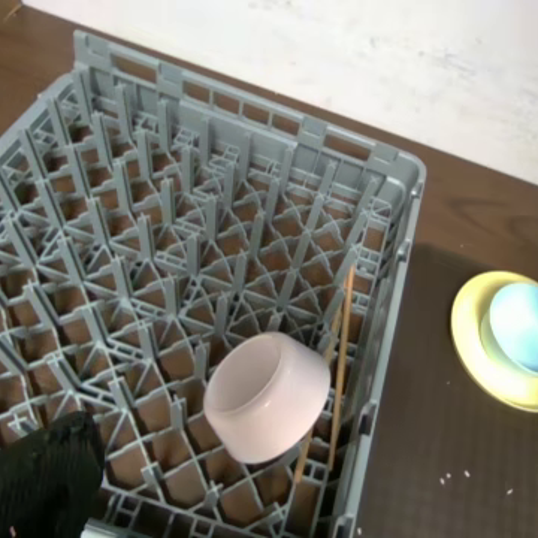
### Quick one: lateral offset from the jaws to the white cup? Tell me briefly.
From here, 4.4 cm left.

### Along the gripper's pointing direction, how far is the fingertip plane from the white cup? Tell me briefly.
Close to 24.1 cm.

